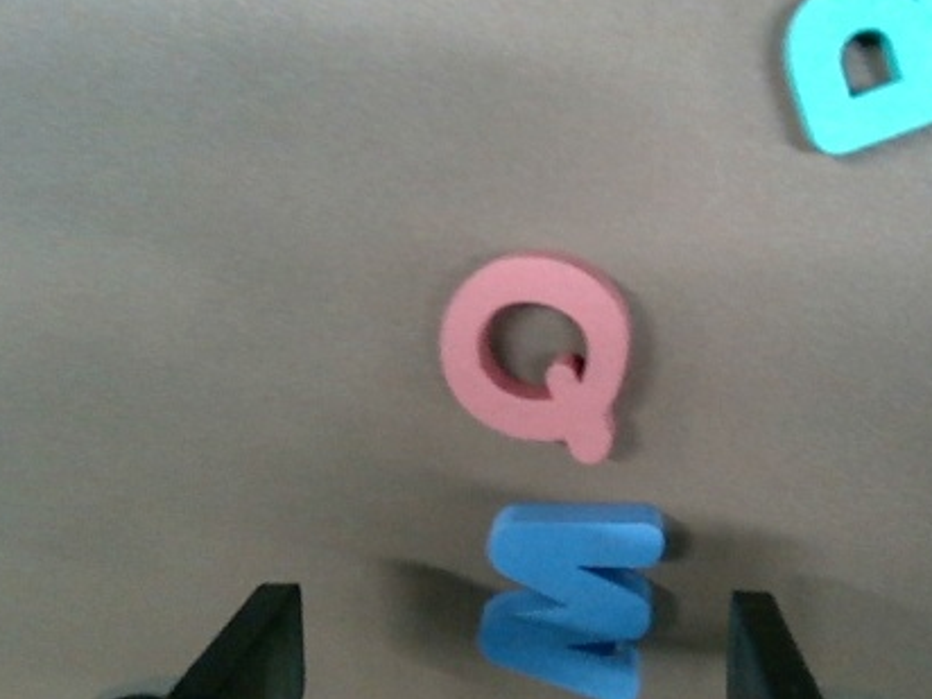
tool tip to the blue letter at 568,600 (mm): 15
